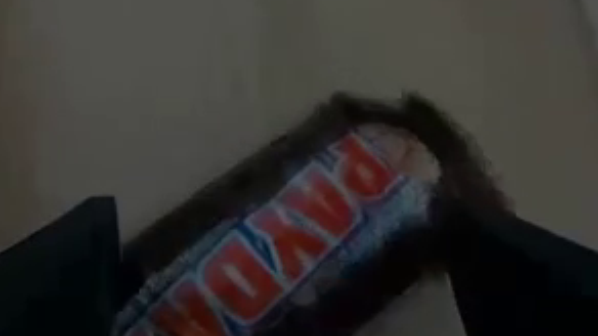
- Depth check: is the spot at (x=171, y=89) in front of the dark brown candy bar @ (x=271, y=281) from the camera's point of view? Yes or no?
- No
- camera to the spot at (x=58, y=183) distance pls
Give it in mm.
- I'd say 123 millimetres.
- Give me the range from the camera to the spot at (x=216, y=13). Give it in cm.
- About 14.1 centimetres from the camera.
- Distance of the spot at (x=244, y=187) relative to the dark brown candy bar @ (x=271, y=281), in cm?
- It comes to 1.7 centimetres.
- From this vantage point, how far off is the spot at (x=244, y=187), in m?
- 0.115 metres.
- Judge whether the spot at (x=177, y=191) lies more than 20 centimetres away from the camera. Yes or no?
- No
